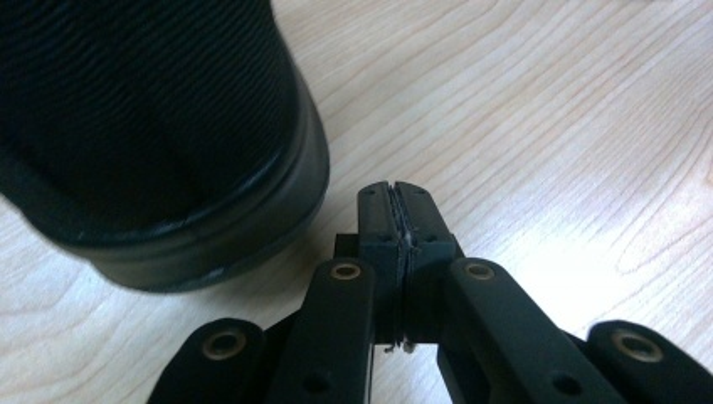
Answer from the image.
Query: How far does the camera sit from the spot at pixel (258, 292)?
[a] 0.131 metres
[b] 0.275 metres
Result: a
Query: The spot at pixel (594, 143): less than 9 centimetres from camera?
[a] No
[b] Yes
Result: a
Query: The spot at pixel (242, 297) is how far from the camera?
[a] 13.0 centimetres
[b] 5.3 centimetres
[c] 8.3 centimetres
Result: a
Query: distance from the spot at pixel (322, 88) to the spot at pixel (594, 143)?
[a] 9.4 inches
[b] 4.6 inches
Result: b
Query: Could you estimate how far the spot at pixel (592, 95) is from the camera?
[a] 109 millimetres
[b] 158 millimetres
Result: b
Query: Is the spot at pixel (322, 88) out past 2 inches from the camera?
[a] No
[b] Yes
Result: b
